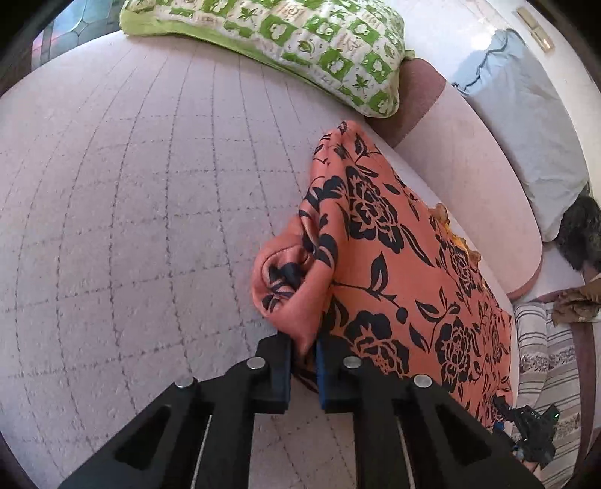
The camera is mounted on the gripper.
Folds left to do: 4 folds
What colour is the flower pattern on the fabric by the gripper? The flower pattern is black.
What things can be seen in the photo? Gripper, floral cloth, quilted surface, pillows, cushion, striped fabric
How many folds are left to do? There are 4 folds left to do.
What distance separates the pale quilted mattress at pixel (132,226) from the camera? Roughly 0.106 m.
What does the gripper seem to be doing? Folding or moving a piece of cloth
